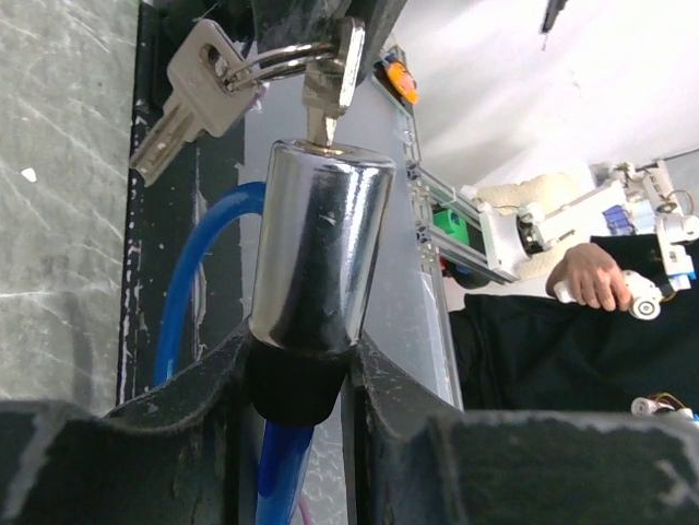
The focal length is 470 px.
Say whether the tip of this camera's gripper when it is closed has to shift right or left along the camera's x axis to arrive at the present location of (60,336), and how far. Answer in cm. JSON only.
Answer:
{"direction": "left", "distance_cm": 18.4}

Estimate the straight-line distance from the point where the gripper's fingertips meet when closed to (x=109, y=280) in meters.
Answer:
0.263

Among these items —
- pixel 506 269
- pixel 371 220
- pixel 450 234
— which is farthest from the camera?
pixel 506 269

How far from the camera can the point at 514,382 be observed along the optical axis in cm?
99.5

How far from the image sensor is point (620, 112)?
1.715 metres

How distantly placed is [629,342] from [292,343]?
1.007 metres

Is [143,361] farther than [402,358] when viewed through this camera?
No

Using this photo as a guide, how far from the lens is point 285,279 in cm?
9.8

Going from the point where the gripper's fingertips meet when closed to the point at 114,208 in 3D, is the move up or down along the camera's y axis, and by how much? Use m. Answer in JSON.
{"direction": "up", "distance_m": 0.062}

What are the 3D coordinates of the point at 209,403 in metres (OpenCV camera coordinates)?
(-0.024, 0.023, 0.077)

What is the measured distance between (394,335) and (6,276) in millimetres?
478

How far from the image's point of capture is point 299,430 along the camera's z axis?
0.372ft

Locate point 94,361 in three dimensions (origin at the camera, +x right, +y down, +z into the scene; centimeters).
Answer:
(-18.1, 7.0, 32.4)

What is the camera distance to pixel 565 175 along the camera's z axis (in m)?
1.705

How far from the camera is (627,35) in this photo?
4.319 ft

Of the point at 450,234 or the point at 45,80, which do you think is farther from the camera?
the point at 450,234

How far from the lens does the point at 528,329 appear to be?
103.5 cm

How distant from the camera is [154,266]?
383 mm

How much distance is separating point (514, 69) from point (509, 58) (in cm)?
6.5

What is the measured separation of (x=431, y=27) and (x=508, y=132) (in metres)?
0.688

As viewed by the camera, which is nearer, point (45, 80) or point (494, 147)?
point (45, 80)

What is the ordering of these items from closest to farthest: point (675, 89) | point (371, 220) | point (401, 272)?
1. point (371, 220)
2. point (401, 272)
3. point (675, 89)

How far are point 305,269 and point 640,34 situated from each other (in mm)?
1590

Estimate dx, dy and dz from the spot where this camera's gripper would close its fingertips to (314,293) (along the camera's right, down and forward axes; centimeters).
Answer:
(0.6, -1.2, -5.0)

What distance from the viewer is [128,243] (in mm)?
370

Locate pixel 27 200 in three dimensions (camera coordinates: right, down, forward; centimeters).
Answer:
(-22.5, -4.3, 31.6)

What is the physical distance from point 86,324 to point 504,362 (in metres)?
0.877
